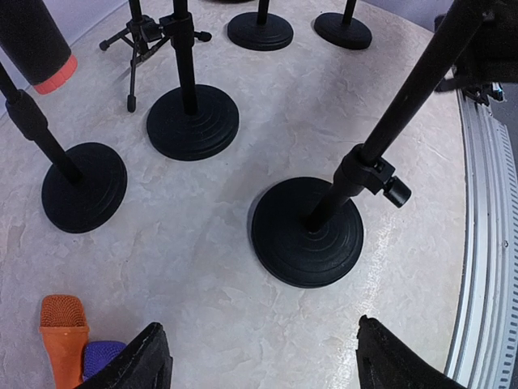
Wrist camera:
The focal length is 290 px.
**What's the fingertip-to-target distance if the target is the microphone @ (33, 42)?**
Roughly 18.0 cm

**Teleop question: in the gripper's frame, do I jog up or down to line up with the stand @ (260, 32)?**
Up

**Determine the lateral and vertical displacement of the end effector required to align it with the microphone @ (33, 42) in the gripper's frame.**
Left by 12.1 cm, up by 11.5 cm

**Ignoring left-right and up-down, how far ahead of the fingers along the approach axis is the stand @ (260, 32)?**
Roughly 42.4 cm

